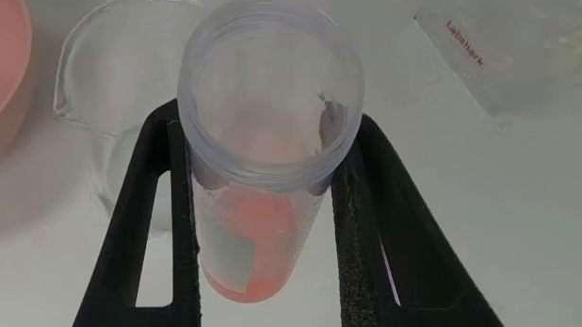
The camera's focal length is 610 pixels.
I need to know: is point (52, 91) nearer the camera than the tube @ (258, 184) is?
Nope.
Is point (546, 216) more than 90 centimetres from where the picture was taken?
Nope.
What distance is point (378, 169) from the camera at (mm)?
Roughly 107 millimetres.
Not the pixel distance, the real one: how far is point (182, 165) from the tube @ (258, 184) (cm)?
Roughly 1.4 centimetres.
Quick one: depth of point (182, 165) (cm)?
Roughly 10.7 centimetres.
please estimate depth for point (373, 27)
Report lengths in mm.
Roughly 421 millimetres.
